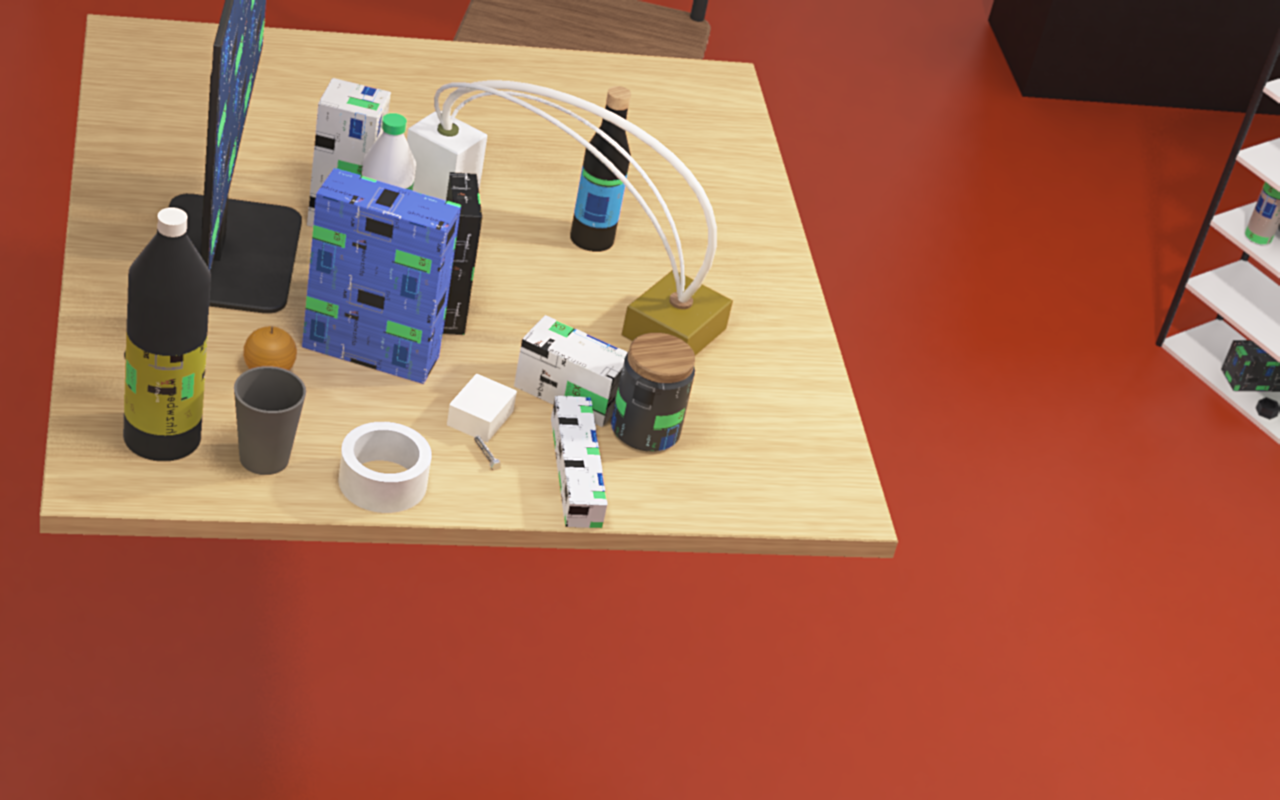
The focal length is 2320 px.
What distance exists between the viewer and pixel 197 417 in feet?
8.59

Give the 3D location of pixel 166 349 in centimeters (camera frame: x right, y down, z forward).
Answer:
(-51.4, -5.5, 252.2)

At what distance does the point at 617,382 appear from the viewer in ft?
9.11

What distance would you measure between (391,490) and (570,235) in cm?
60.6

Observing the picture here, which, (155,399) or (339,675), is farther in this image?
(339,675)

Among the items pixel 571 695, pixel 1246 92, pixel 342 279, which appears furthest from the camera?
pixel 1246 92

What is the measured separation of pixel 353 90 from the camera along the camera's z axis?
292.3 cm

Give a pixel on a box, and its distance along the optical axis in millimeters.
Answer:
(578, 462), 2685 millimeters

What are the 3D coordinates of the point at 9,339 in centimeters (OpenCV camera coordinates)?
(-109.5, -10.5, 403.7)

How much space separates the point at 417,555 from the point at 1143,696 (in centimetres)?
121.5

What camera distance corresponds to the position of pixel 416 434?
2660mm

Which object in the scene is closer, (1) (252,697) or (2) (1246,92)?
(1) (252,697)

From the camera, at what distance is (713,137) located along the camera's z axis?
10.923 feet

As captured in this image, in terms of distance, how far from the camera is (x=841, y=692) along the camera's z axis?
12.198 ft

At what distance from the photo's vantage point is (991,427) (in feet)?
14.12

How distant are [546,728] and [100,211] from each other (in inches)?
43.17

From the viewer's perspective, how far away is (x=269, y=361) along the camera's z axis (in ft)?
8.95

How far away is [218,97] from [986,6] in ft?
11.03
